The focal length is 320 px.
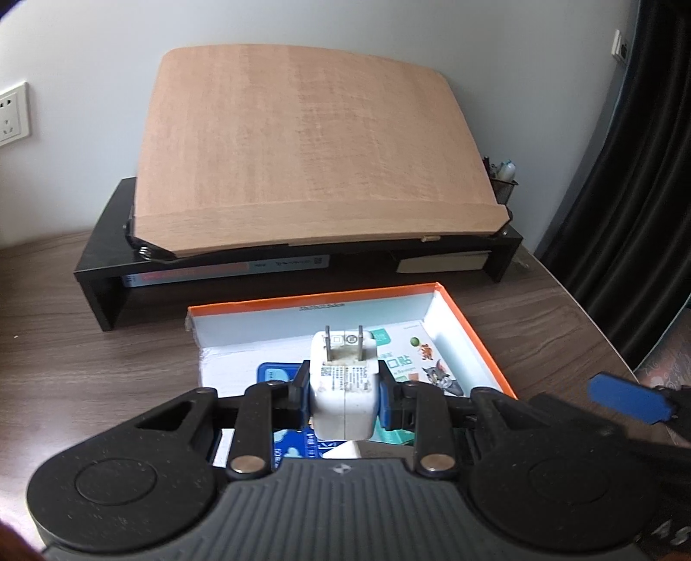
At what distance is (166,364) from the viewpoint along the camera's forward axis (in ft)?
0.781

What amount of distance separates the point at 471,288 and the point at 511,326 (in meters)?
0.071

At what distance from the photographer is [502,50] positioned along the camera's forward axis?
0.365 metres

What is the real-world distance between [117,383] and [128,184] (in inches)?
9.27

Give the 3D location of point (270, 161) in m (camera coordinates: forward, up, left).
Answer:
(0.263, 0.118, 0.066)

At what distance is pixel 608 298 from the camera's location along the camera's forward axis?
1.863 ft

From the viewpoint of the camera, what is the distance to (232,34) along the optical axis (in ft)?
0.881

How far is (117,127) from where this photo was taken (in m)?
0.291

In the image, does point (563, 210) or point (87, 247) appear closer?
point (87, 247)

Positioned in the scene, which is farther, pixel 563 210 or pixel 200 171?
pixel 563 210

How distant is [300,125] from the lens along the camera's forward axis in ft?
0.918

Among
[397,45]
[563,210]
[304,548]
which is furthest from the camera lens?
[563,210]

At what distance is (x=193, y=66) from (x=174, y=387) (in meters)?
0.327

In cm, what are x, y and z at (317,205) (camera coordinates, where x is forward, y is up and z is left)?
(25.3, 7.2, 2.2)

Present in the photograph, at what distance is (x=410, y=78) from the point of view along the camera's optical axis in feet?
1.138

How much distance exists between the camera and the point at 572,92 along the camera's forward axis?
44.6cm

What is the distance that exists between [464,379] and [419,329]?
0.205 feet

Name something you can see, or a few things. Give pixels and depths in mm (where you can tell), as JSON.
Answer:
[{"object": "black shelf", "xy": [108, 242], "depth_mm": 226}, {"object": "glossy teal plaster carton", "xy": [426, 365], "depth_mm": 241}, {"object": "black curtain", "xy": [639, 173]}, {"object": "smooth white blocky charger plug", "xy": [344, 389], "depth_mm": 113}, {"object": "blue pack", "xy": [277, 373]}, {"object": "tilted wooden board", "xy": [311, 151], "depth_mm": 278}]
